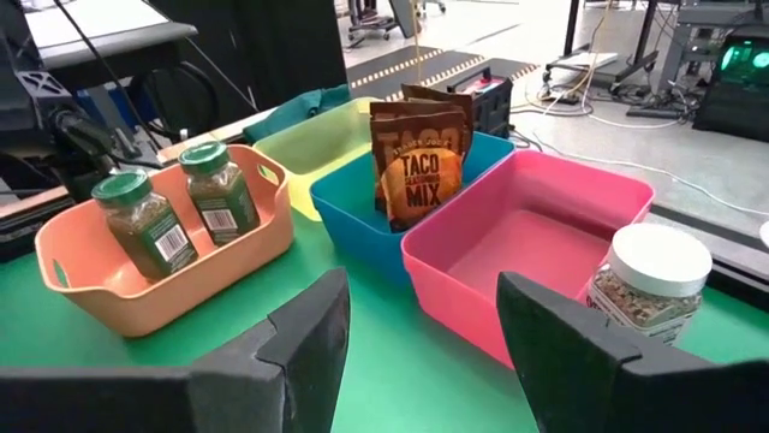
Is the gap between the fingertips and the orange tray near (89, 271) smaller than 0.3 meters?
No.
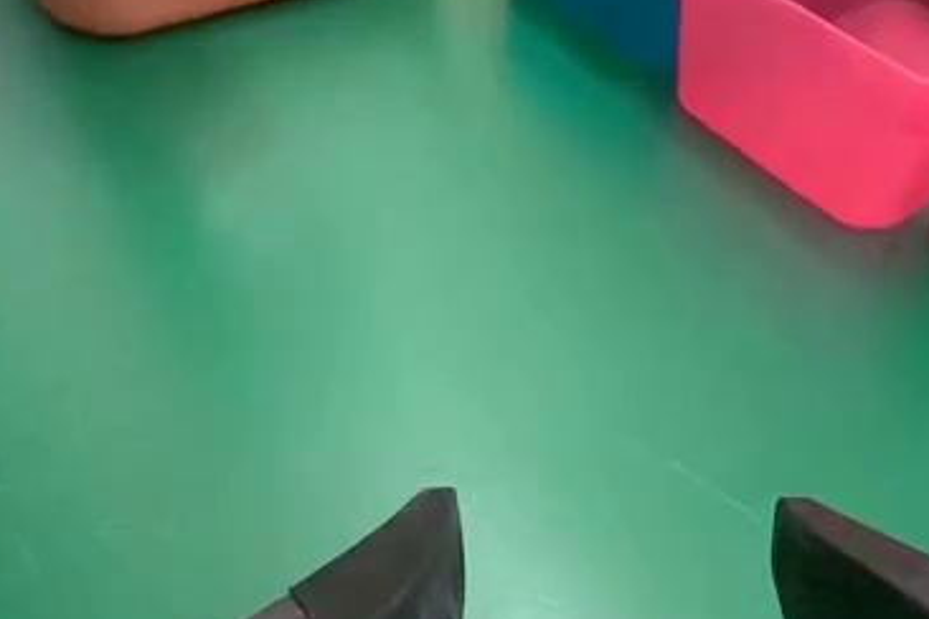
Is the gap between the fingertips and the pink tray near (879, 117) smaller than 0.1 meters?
No.
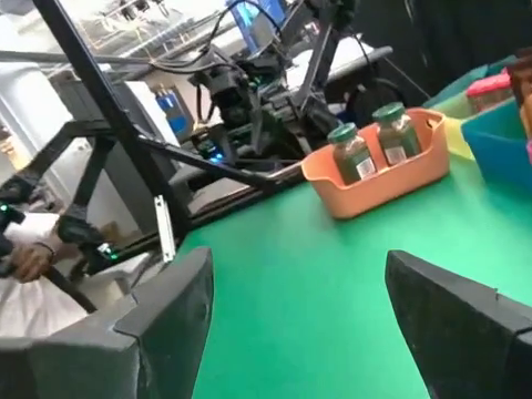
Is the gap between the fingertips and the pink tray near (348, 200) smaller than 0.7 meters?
Yes.
